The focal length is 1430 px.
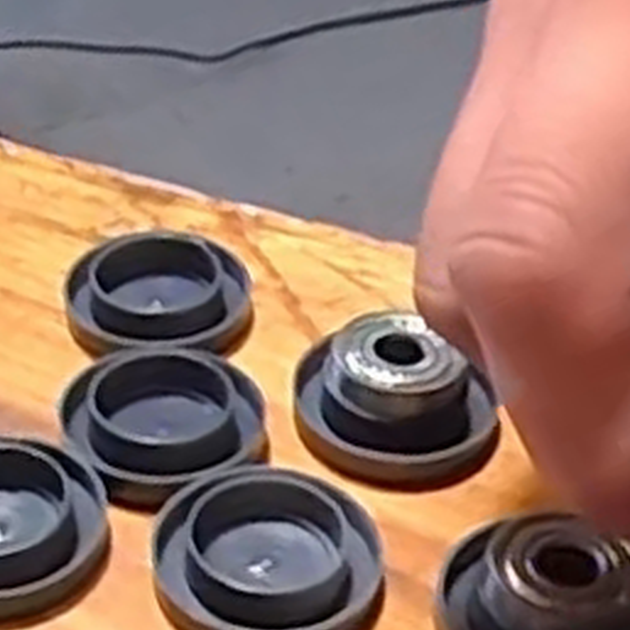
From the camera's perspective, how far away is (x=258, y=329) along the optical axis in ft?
0.839

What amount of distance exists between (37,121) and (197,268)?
1089mm

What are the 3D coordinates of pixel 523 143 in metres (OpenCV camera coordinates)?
(0.021, -0.017, 0.152)

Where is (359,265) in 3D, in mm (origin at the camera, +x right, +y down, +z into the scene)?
(8, -9, 273)

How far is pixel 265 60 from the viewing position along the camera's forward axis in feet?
4.511

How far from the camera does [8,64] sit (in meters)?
1.279

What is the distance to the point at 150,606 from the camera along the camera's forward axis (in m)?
0.204

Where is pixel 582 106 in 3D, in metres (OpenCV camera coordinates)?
(0.026, -0.021, 0.149)

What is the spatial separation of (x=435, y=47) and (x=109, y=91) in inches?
12.76

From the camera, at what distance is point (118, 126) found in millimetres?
1305

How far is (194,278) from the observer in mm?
263

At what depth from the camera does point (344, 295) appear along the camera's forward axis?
265 mm

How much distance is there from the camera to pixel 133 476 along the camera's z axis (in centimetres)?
21.7

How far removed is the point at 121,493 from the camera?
0.218 m

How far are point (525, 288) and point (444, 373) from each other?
0.265 feet

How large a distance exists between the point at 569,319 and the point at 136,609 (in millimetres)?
86
